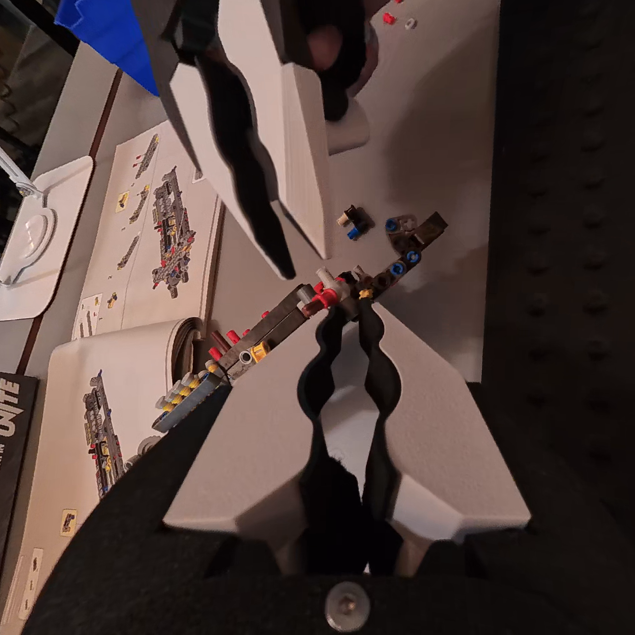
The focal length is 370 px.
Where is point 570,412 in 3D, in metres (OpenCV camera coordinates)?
(0.110, 0.042, 0.146)

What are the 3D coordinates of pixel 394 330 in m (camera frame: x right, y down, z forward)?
(0.026, 0.005, 0.120)

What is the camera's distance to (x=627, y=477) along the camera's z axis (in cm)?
12.8

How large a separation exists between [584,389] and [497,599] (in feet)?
0.45

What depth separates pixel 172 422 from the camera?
0.657 feet

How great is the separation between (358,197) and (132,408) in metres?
0.24

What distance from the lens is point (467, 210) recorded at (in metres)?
0.23

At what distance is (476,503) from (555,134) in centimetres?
21.0

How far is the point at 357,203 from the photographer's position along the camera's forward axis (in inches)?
10.84

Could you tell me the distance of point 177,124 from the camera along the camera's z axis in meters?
0.19

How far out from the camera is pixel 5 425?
388 mm

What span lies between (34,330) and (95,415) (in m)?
0.20

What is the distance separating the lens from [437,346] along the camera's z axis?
0.21m

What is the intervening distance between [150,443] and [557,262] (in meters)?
0.27

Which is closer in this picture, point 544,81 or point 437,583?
point 437,583

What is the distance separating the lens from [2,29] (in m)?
3.67

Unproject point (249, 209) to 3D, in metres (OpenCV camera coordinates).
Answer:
(-0.028, -0.045, 0.168)

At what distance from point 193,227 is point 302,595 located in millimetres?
356

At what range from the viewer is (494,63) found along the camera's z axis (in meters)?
0.25
